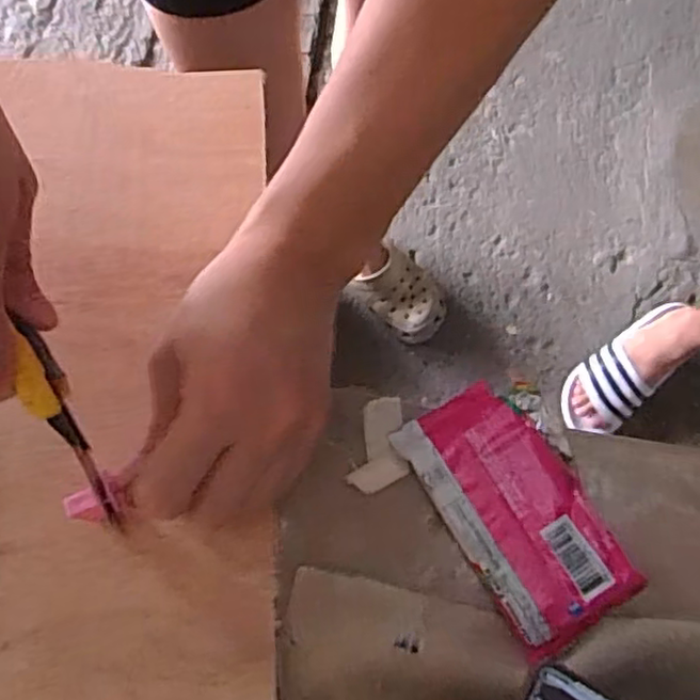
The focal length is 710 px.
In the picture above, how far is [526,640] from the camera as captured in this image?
29.3 cm

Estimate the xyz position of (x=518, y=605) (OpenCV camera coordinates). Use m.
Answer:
(0.070, 0.106, 0.296)

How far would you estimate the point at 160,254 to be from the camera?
0.354 meters

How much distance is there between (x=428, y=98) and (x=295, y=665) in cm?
24.5

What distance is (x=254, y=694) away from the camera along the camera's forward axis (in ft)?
0.989

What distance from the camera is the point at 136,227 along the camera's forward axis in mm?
360

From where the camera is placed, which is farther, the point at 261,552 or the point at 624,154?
the point at 624,154

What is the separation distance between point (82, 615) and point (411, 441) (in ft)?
0.515

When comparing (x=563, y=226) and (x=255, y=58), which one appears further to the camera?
(x=563, y=226)

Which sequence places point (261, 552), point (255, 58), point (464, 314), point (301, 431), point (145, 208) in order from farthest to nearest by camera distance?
point (464, 314) > point (255, 58) > point (145, 208) > point (261, 552) > point (301, 431)

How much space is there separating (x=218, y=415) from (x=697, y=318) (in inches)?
35.36

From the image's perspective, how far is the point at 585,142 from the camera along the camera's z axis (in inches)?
48.71

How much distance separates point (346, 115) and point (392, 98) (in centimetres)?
2.0

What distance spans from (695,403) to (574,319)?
0.865 feet

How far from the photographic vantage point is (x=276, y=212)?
30.3 centimetres

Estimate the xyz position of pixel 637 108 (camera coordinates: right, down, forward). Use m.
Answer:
(0.518, -0.435, 1.245)

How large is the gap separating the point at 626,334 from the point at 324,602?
2.880 ft

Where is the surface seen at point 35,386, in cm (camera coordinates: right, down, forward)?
(-12.0, 1.4, 28.0)

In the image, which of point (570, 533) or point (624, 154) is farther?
point (624, 154)

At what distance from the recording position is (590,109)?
1.254 metres

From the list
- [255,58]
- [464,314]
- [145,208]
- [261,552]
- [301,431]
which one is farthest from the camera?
[464,314]

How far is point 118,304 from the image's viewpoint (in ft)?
1.138

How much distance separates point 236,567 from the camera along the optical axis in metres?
0.315
